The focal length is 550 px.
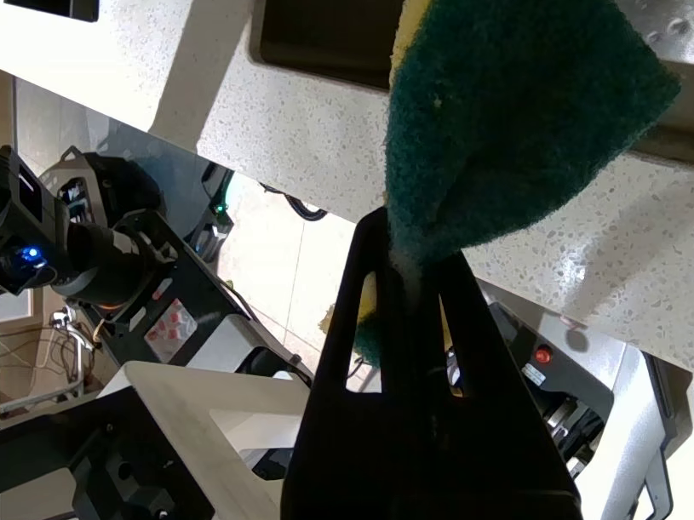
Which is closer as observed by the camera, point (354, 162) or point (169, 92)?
point (354, 162)

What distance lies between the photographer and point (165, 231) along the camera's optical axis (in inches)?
25.74

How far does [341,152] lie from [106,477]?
0.863 ft

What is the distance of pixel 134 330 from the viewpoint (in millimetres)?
629

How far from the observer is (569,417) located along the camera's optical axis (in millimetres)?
989

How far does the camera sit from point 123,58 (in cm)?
59.6

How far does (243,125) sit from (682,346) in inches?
14.75

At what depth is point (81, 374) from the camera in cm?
274.8

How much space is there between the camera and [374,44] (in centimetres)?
59.7

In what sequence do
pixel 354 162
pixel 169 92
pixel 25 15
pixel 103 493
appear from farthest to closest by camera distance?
pixel 25 15 → pixel 169 92 → pixel 354 162 → pixel 103 493

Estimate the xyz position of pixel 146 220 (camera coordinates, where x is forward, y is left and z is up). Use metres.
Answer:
(0.667, 0.245, 0.049)

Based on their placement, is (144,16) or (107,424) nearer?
(107,424)

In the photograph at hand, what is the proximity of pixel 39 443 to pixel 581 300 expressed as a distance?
11.87 inches

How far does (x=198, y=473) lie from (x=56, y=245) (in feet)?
1.107

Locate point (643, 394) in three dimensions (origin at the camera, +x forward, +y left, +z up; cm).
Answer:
(86.4, -46.9, -21.4)

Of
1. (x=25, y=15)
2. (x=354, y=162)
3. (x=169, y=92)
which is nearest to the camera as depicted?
(x=354, y=162)

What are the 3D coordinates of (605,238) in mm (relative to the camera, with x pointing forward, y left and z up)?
(304, -144, 12)

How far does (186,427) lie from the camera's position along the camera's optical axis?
0.312 meters

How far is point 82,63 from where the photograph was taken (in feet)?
2.169

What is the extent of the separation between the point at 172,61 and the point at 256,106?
136 mm

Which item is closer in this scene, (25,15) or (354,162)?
(354,162)

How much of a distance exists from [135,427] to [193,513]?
5.9 centimetres

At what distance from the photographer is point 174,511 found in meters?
0.265
